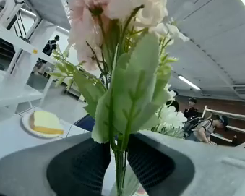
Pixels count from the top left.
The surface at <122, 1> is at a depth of 7 centimeters.
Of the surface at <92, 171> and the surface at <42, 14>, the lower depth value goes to the surface at <92, 171>.
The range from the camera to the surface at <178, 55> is 308 centimeters.
